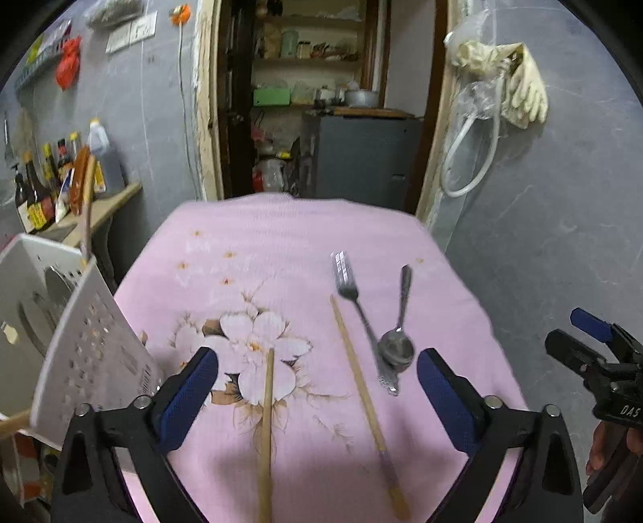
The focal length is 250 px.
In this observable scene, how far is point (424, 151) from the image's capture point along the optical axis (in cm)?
69.7

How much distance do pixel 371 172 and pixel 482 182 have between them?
1.714ft

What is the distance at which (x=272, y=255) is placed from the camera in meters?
0.32

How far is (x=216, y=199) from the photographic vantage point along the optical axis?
67.8 centimetres

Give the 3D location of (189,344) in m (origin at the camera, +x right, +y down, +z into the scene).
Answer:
(-0.127, 0.063, 0.217)

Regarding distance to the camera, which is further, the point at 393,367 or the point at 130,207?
the point at 130,207

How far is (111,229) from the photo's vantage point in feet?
2.07

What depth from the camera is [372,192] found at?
3.546 ft

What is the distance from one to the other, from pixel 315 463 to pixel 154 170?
780 mm

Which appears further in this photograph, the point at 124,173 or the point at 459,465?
the point at 124,173

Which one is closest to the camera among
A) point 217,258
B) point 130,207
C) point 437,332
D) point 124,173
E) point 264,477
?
point 264,477

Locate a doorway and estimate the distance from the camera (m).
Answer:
[321,100], 1.065 m

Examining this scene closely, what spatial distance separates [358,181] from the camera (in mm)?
1032

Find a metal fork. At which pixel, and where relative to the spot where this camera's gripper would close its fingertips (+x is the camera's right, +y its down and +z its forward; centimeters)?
(353, 297), offset (4.1, -1.5, 14.9)

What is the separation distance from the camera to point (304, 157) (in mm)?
1244

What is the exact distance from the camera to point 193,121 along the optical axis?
499 millimetres

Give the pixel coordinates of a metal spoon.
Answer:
[398,342]

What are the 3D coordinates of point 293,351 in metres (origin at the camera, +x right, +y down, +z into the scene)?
(-0.023, 0.066, 0.224)

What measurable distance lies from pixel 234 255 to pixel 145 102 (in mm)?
587

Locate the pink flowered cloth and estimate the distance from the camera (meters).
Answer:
(281, 249), 0.327 meters

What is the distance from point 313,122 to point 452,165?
641 millimetres

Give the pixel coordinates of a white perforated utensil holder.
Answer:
(80, 342)
